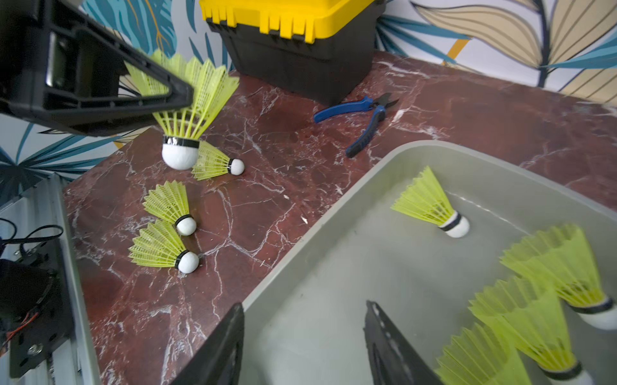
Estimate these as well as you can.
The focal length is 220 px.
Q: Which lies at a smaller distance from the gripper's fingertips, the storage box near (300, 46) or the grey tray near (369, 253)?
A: grey tray
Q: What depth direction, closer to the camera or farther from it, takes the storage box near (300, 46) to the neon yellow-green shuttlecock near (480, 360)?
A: closer
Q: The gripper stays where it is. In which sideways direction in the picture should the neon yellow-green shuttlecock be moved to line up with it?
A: left
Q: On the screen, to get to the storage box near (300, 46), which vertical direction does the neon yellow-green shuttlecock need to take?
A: up
